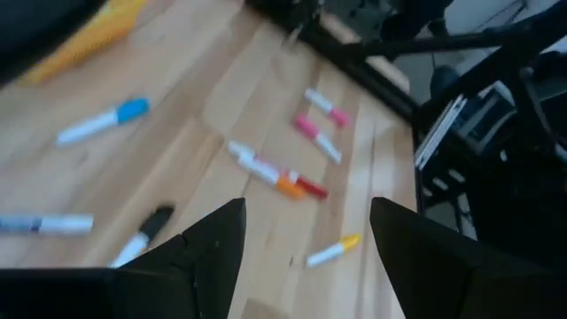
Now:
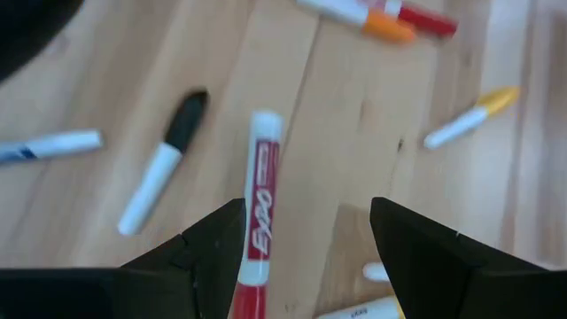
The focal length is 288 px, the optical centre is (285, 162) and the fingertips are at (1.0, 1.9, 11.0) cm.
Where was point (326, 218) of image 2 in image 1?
[238, 307]
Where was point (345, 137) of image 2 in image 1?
[257, 251]
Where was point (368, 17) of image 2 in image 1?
[279, 180]
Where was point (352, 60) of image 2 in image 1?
[266, 204]
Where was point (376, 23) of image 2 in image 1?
[283, 185]
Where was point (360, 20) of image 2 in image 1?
[273, 182]
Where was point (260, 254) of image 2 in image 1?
out of view
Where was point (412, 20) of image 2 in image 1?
[303, 187]
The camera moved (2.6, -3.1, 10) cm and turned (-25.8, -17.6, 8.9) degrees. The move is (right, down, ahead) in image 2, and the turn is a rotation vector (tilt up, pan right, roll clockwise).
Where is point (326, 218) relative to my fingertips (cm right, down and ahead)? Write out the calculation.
Same point in image 1: (238, 307)
Lens distortion: small
With the camera's turn undone = (238, 307) rotated by (25.8, 17.6, -8.9) degrees = (340, 165)
Shift in y = 165 - 218 = -53 px
Pixels from centre = 165 - 162 = 3 px
Depth = (focal length × move down - pixels from centre × move ahead) / shift = (288 × (-3.1) - 3 × 10) / (-53) = (-892.8 - 30) / (-53) = -922.8 / (-53) = 17.4 cm
Right of the camera = (x - centre x) × depth / focal length = (326 - 285) × 17.4 / 288 = 2.5 cm
Down from the camera = (y - centre y) × depth / focal length = (218 - 162) × 17.4 / 288 = 3.4 cm
From the fingertips = (right, down, depth) - fingertips = (2.5, 3.4, 17.4) - (1.0, 1.9, 11.0) = (1.5, 1.5, 6.4) cm
Would the fingertips close on that exact spot? no
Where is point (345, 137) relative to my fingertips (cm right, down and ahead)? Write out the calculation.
Same point in image 1: (257, 251)
Lens distortion: small
With the camera's turn undone = (257, 251) rotated by (25.8, 17.6, -8.9) degrees = (351, 114)
Shift in y = 114 - 137 = -23 px
Pixels from centre = 114 - 162 = -48 px
Depth = (focal length × move down - pixels from centre × move ahead) / shift = (288 × (-3.1) - (-48) × 10) / (-23) = (-892.8 - (-480)) / (-23) = -412.8 / (-23) = 17.9 cm
Right of the camera = (x - centre x) × depth / focal length = (345 - 285) × 17.9 / 288 = 3.7 cm
Down from the camera = (y - centre y) × depth / focal length = (137 - 162) × 17.9 / 288 = -1.6 cm
From the fingertips = (right, down, depth) - fingertips = (3.7, -1.6, 17.9) - (1.0, 1.9, 11.0) = (2.7, -3.5, 6.9) cm
Would the fingertips close on that exact spot? no
